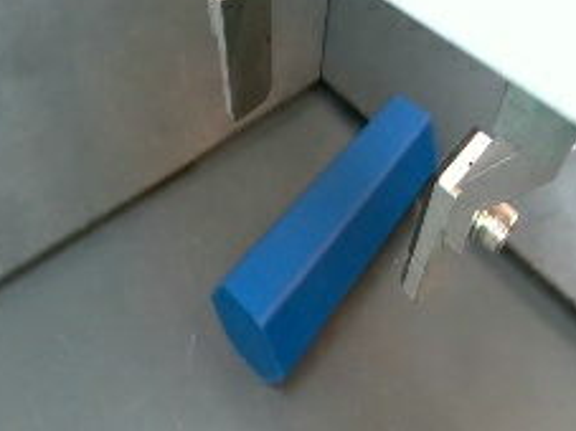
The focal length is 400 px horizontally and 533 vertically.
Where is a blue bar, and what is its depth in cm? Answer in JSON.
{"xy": [275, 305], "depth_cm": 17.7}
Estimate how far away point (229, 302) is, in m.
0.19
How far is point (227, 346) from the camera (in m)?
0.22
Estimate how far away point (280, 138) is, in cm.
29.8
